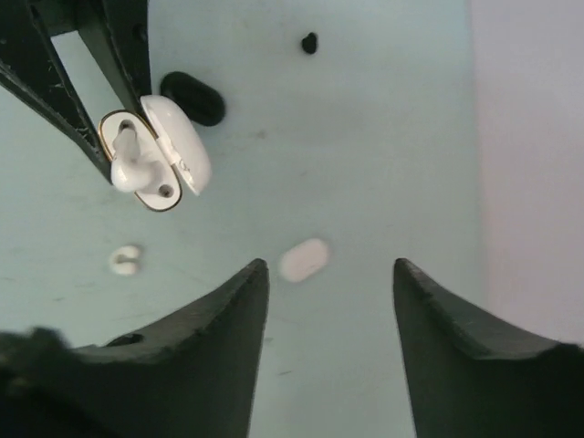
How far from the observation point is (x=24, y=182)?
343 millimetres

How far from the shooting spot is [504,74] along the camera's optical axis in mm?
634

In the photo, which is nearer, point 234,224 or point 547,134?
point 234,224

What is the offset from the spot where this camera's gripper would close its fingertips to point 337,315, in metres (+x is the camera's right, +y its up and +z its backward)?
(0.046, -0.109, -0.369)

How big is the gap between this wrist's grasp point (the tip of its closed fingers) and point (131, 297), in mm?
293

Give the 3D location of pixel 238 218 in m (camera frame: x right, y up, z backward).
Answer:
(-0.058, 0.001, -0.443)

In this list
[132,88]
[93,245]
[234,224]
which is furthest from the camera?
[234,224]

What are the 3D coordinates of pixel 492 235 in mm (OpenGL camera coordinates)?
(366, -31, -684)

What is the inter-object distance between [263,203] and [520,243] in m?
0.465

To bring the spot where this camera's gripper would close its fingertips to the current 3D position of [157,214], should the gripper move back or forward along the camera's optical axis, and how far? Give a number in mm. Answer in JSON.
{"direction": "forward", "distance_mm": 249}

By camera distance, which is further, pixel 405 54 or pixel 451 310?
pixel 405 54

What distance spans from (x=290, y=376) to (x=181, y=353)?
1.453ft

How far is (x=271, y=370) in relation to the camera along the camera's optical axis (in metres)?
0.465

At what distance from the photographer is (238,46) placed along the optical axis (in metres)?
0.442

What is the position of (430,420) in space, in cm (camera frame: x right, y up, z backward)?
(3.4, -4.9, -9.2)

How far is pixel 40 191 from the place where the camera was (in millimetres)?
348

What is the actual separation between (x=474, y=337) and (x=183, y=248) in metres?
0.368

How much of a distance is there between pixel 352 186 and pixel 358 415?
0.318 m

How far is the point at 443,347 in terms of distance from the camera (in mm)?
79

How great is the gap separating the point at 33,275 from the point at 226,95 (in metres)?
0.247

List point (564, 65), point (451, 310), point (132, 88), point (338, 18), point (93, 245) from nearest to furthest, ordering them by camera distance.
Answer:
point (451, 310) < point (132, 88) < point (93, 245) < point (338, 18) < point (564, 65)

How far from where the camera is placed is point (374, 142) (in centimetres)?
55.2

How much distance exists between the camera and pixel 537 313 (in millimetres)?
623

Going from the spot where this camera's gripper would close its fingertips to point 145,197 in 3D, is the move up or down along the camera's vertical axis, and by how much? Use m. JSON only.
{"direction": "up", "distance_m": 0.029}

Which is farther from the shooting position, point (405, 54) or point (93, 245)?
point (405, 54)

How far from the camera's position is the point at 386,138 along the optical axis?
56.6 cm
